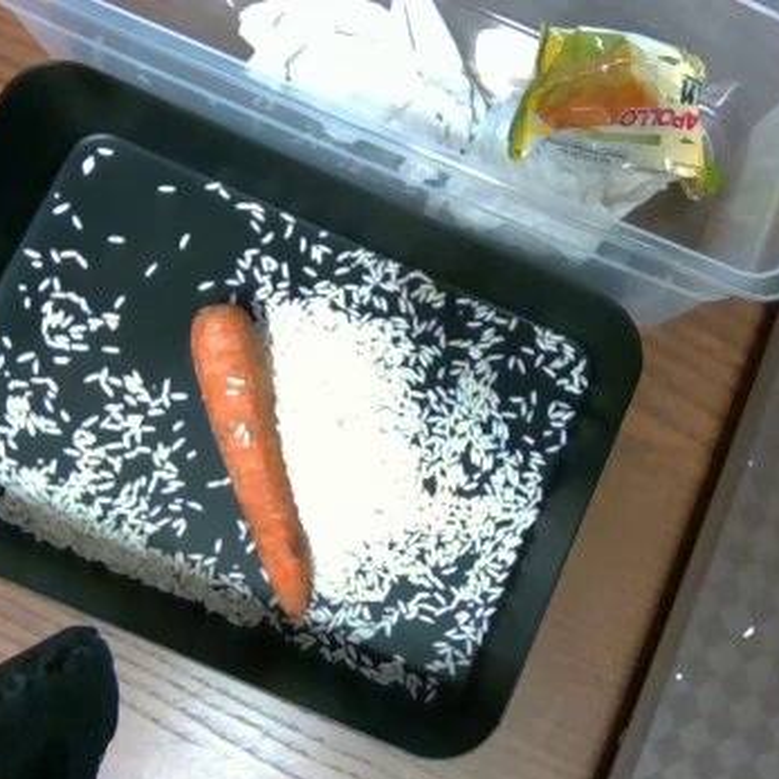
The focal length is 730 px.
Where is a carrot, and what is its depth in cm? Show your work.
Position in the image: (230, 362)
Opposite edges: (214, 306), (299, 616)
Apparent size = √((299 − 214)² + (616 − 306)²) = 321 px
Actual size ≈ 12.8 cm
Depth = focal length × actual size ÷ apparent size = 730 × 12.8 ÷ 321 = 29.1 cm
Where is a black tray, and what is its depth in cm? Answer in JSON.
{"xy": [66, 104], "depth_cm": 30.0}
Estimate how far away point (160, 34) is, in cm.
23.9
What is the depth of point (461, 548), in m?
0.310
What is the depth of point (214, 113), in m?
0.279
